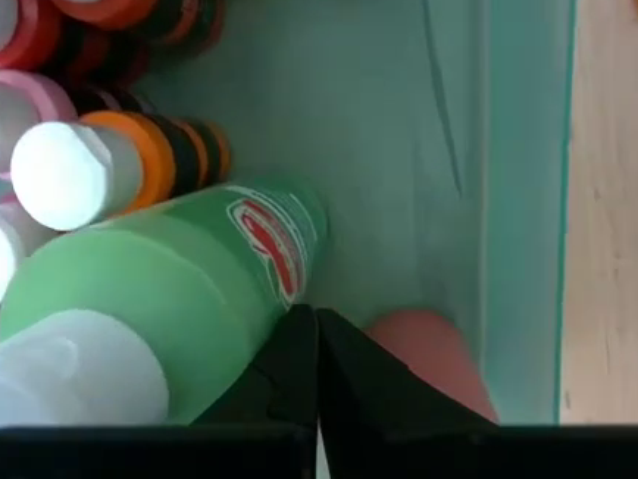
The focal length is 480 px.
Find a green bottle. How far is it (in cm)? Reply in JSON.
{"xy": [193, 268], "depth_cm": 8.0}
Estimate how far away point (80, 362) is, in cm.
6.5
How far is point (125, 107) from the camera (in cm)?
18.1
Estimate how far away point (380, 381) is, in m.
0.070
